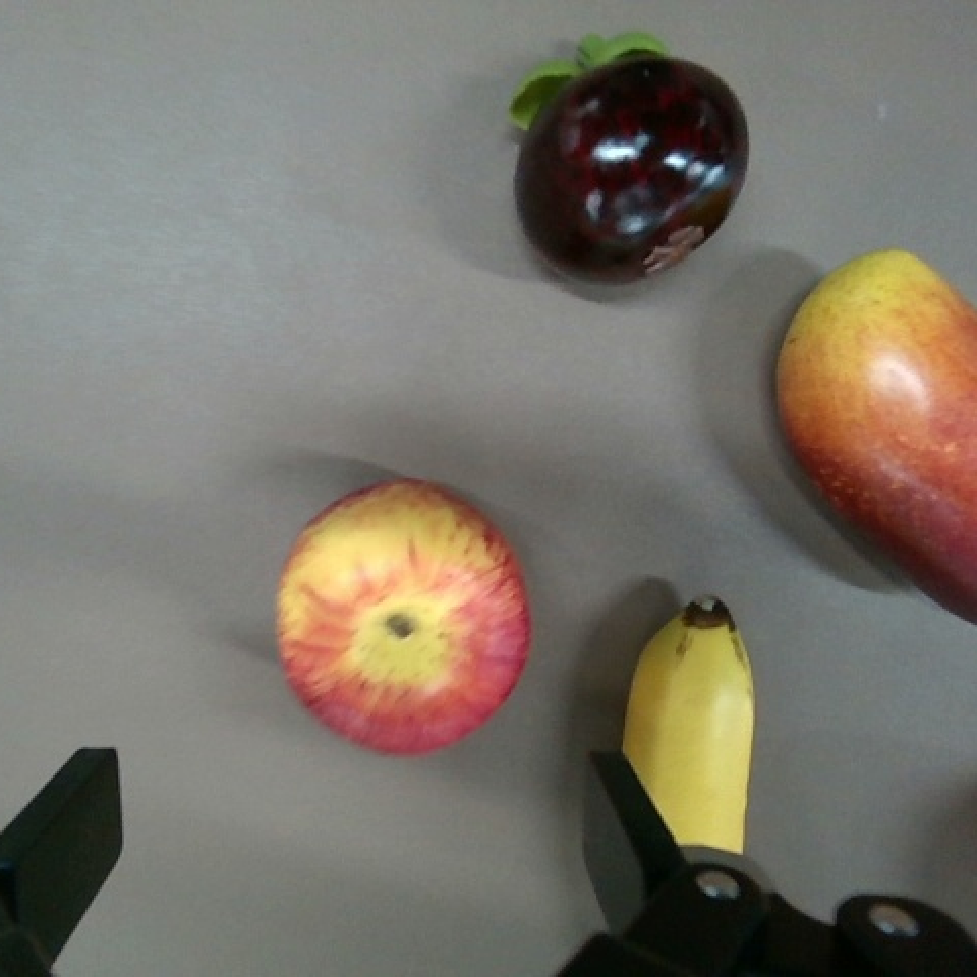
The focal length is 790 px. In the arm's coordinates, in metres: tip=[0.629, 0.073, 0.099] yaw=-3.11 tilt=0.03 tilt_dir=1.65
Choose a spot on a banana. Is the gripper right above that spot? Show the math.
Banana: at (691, 713)
Going straight down, the gripper lands at: (362, 712)
Gap right in the image ≈ 0.098 m
Gap up in the image ≈ -0.013 m
Image right, in the arm's axes = (cos(yaw), sin(yaw)) = (cos(-3.11), sin(-3.11)) = (-1.000, -0.032)
Image up, in the arm's axes = (-sin(yaw), cos(yaw)) = (0.032, -1.000)
Move = gap right · image right + gap up · image up = 0.098 · (-1.000, -0.032) + (-0.013) · (0.032, -1.000) = (-0.098, 0.010) m
New position = tip + move = (0.629, 0.073) + (-0.098, 0.010) = (0.531, 0.083) m
Length of the move = √((-0.098)² + 0.010²) = 0.099 m
Lined up (within 0.02 m)? 0.099 ≥ 0.02, so no
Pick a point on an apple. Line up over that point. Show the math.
Apple: at (401, 589)
Going straight down, the gripper lands at: (362, 712)
Gap right in the image ≈ 0.011 m
Gap up in the image ≈ 0.034 m
Image right, in the arm's axes = (cos(yaw), sin(yaw)) = (cos(-3.11), sin(-3.11)) = (-1.000, -0.032)
Image up, in the arm's axes = (-sin(yaw), cos(yaw)) = (0.032, -1.000)
Move = gap right · image right + gap up · image up = 0.011 · (-1.000, -0.032) + 0.034 · (0.032, -1.000) = (-0.010, -0.034) m
New position = tip + move = (0.629, 0.073) + (-0.010, -0.034) = (0.619, 0.039) m
Length of the move = √((-0.010)² + (-0.034)²) = 0.035 m
Lined up already (within 0.02 m)? 0.035 ≥ 0.02, so no
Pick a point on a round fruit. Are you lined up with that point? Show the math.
Round fruit: at (631, 163)
Going straight down, the gripper lands at: (362, 712)
Gap right in the image ≈ 0.071 m
Gap up in the image ≈ 0.141 m
Image right, in the arm's axes = (cos(yaw), sin(yaw)) = (cos(-3.11), sin(-3.11)) = (-1.000, -0.032)
Image up, in the arm's axes = (-sin(yaw), cos(yaw)) = (0.032, -1.000)
Move = gap right · image right + gap up · image up = 0.071 · (-1.000, -0.032) + 0.141 · (0.032, -1.000) = (-0.066, -0.143) m
New position = tip + move = (0.629, 0.073) + (-0.066, -0.143) = (0.563, -0.070) m
Length of the move = √((-0.066)² + (-0.143)²) = 0.157 m
Lined up (within 0.02 m)? 0.157 ≥ 0.02, so no
